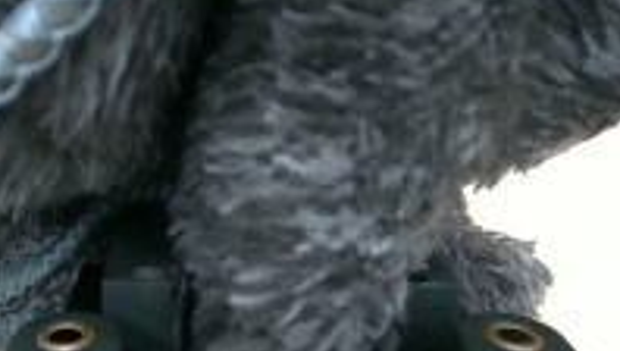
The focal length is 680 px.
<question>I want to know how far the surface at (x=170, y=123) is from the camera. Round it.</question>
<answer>8cm</answer>
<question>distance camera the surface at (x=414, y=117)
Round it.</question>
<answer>7cm</answer>
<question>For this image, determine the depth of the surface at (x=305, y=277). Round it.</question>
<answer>7cm</answer>
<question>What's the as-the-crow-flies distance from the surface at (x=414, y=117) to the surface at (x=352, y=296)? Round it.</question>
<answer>2cm</answer>
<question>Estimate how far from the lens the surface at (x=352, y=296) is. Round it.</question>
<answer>7cm</answer>
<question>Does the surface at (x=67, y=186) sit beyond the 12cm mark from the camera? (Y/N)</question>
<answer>N</answer>
